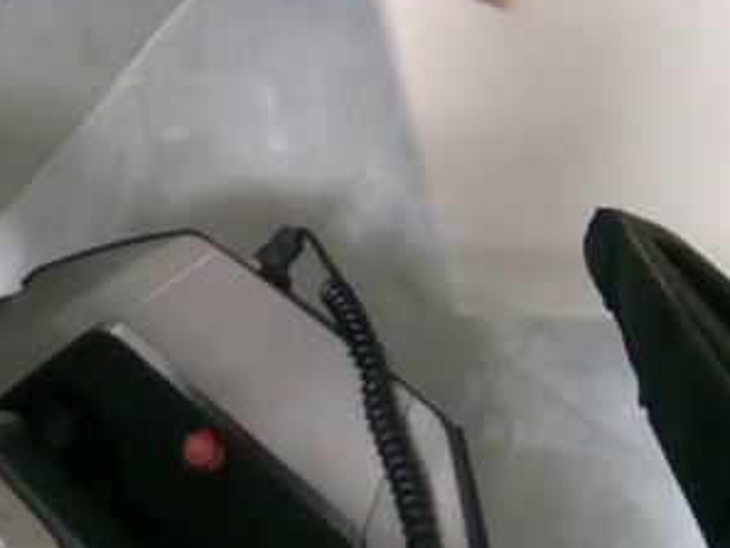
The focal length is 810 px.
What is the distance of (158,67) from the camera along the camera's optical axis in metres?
0.908

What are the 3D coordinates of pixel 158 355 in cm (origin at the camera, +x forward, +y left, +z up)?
(62.9, 16.5, -6.5)

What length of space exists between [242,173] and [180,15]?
0.700 feet

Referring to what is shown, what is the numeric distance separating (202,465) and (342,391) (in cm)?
11.7

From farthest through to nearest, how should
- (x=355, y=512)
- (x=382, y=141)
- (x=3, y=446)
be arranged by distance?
(x=382, y=141) > (x=355, y=512) > (x=3, y=446)

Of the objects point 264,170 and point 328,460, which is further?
point 264,170

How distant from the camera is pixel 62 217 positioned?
905mm

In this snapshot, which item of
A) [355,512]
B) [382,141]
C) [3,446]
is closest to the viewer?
[3,446]

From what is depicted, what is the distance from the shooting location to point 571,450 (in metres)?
0.694

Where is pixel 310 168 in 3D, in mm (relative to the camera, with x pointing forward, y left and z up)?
(841, 58, 110)

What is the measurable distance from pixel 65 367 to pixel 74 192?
33.7 centimetres

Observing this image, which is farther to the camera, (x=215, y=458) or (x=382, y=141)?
(x=382, y=141)

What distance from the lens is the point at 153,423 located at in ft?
1.991

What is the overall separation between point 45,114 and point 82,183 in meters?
0.098

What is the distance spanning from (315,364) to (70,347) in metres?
0.205

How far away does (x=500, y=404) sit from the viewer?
2.347 ft

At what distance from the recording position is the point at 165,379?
621 millimetres

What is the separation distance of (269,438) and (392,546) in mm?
114

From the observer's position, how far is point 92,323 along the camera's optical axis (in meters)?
0.647

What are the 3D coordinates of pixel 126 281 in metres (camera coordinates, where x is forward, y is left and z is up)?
(0.653, 0.199, -0.007)

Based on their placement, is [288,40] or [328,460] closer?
[328,460]

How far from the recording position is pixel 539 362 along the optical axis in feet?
2.374

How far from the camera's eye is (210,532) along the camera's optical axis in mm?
579
